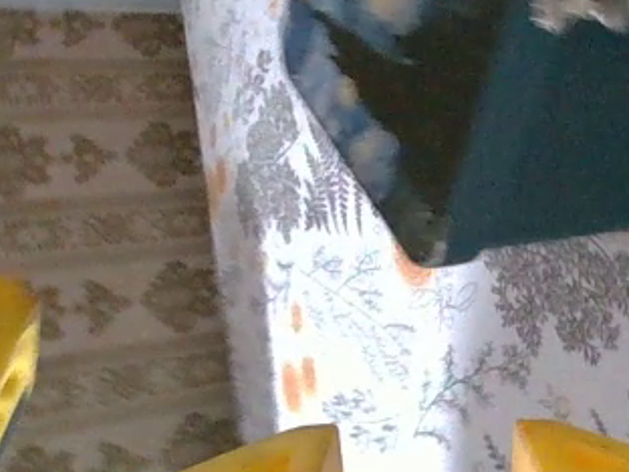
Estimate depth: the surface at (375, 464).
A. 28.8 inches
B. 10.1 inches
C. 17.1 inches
C

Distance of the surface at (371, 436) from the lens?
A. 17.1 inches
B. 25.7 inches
A

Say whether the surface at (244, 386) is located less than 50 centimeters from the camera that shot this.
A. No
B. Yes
A

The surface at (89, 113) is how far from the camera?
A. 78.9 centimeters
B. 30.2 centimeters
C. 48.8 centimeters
A

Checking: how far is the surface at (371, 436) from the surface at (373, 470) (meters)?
0.019 meters

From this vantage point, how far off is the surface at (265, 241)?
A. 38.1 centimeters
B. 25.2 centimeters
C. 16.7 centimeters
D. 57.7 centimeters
D

